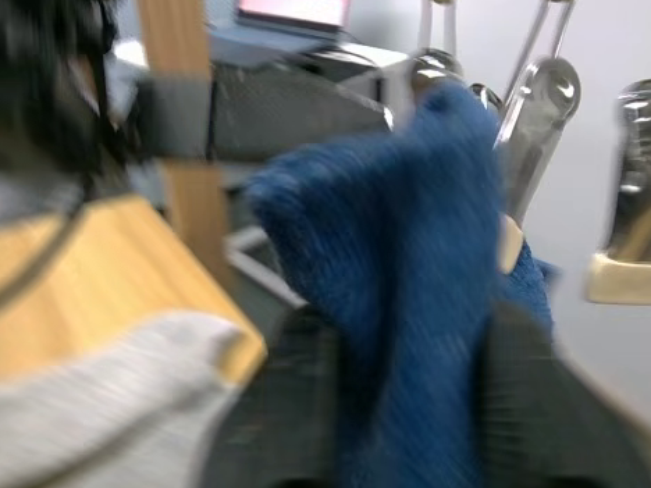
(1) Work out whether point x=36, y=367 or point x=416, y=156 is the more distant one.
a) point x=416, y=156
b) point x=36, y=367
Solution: b)
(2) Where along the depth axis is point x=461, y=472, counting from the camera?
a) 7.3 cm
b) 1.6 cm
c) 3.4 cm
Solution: a)
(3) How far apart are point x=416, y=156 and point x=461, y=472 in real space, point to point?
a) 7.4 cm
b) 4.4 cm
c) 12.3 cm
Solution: b)
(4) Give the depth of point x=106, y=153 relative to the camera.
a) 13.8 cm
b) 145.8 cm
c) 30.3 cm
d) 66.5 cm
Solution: a)
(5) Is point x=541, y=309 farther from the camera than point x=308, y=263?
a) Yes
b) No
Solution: a)
